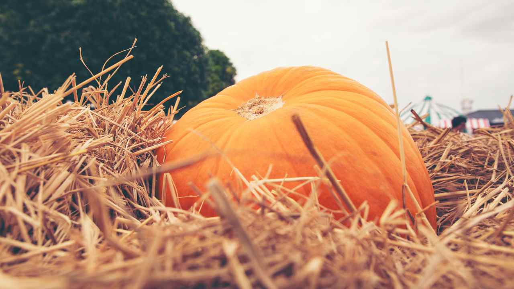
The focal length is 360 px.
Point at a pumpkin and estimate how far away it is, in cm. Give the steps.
Position in the image: (282, 146)
Edges: (170, 130), (418, 151)
Size in the image = sqrt((418 - 170)**2 + (151 - 130)**2) = 249 px
True size ~ 33.2 cm
Distance = focal length * true size / size in the image = 360 * 33.2 / 249 = 48.0 cm
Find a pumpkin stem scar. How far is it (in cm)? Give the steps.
Position in the image: (259, 107)
Edges: (236, 112), (283, 100)
Size in the image = sqrt((283 - 236)**2 + (112 - 100)**2) = 49 px
True size ~ 7.6 cm
Distance = focal length * true size / size in the image = 360 * 7.6 / 49 = 55.8 cm
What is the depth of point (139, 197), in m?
0.456
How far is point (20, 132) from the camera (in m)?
0.376
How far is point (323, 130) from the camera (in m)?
0.458
